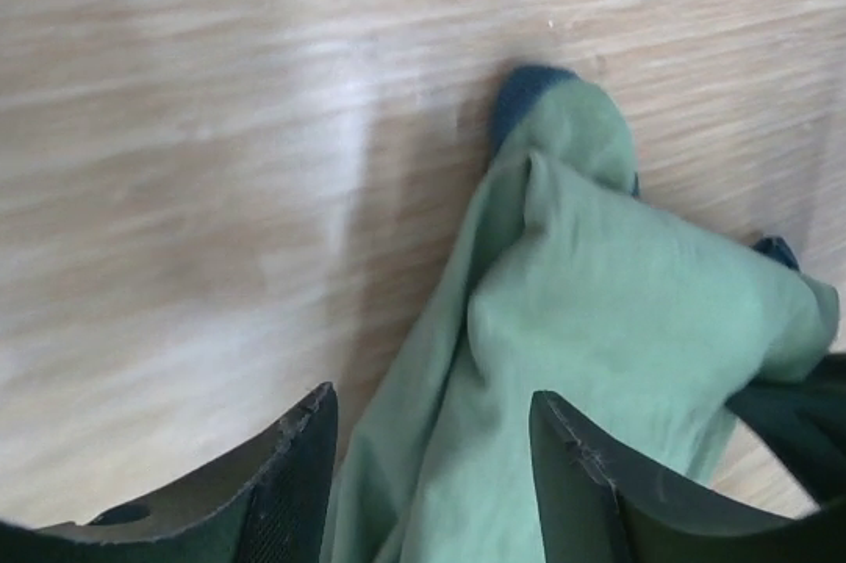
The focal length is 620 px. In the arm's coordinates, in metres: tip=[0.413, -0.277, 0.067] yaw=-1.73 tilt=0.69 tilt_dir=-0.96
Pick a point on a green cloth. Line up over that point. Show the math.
Green cloth: pixel (580, 293)
Where the gripper would land: (351, 322)
Offset right in the picture ≈ 0.060 m
Offset up in the picture ≈ 0.011 m
Picture right, in the arm's axes = (cos(yaw), sin(yaw)) = (cos(-1.73), sin(-1.73)) = (-0.159, -0.987)
Picture up, in the arm's axes = (-sin(yaw), cos(yaw)) = (0.987, -0.159)
Move = offset right × picture right + offset up × picture up = 0.060 × (-0.159, -0.987) + 0.011 × (0.987, -0.159) = (0.001, -0.061) m
Target = tip + move = (0.413, -0.277) + (0.001, -0.061) = (0.414, -0.338) m
Distance to move = √(0.001² + (-0.061)²) = 0.061 m
Lined up before the move (within 0.02 m)? 0.061 ≥ 0.02, so no
